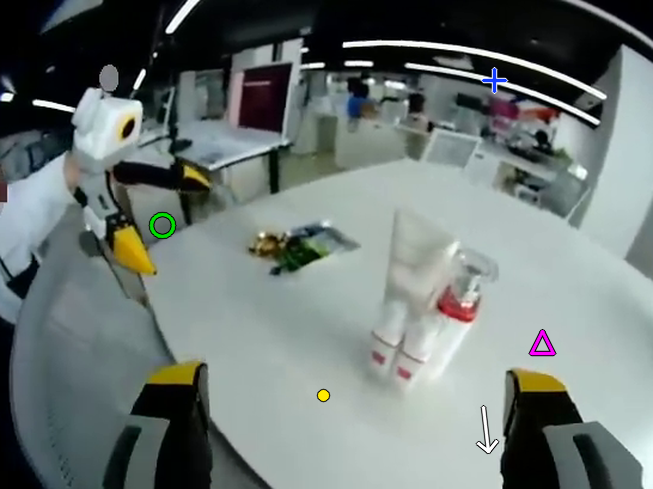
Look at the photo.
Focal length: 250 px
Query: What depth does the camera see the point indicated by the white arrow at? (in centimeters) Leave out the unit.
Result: 16.1
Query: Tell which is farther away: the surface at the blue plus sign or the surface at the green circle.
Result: surface at the blue plus sign
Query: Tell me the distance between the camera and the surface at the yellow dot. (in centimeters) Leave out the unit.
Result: 24.3
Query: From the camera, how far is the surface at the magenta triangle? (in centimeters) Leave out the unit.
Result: 27.4
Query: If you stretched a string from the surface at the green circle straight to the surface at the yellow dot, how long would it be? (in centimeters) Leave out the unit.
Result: 187.3
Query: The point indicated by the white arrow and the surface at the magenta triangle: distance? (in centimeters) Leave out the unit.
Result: 21.9
